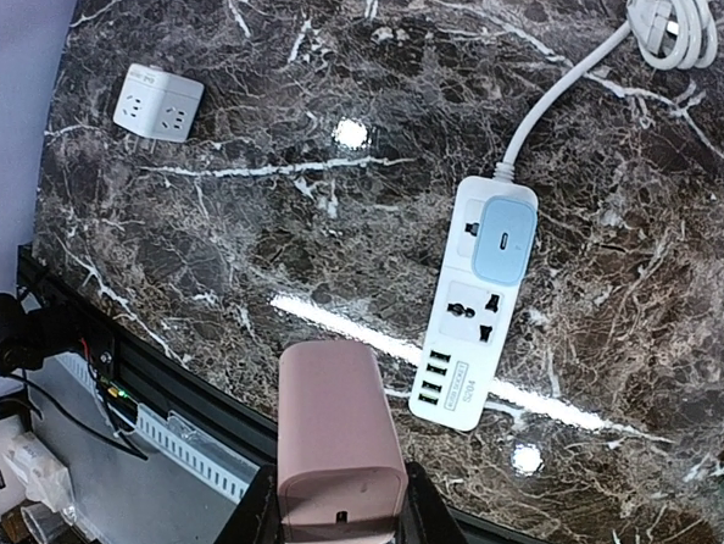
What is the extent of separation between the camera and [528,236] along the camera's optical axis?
188 millimetres

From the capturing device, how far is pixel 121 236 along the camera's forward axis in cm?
40.1

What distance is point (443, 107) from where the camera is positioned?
0.264m

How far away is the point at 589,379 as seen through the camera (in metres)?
0.248

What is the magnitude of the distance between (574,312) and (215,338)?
0.978 ft

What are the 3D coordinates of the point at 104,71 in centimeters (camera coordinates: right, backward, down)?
(-30.4, -39.2, -24.0)

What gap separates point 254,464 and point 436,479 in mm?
178

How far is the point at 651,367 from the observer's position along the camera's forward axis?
0.231m

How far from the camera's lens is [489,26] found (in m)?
0.243

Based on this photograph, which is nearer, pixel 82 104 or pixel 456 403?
pixel 456 403

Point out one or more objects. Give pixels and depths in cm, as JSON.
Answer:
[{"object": "free socket", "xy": [474, 312], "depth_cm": 24.4}, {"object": "pink boxy plug", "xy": [338, 447], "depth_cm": 7.8}, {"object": "light-blue adapter", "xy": [503, 231], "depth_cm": 19.3}]

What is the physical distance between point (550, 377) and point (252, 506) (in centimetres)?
24.2

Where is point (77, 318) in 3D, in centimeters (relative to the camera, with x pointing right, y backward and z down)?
(-35.5, -43.6, 5.9)

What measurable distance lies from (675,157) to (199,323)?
407mm

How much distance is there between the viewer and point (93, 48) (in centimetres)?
40.0

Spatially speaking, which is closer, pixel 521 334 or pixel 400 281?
pixel 521 334

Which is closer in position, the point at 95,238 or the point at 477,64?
the point at 477,64

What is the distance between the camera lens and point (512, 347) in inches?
10.51
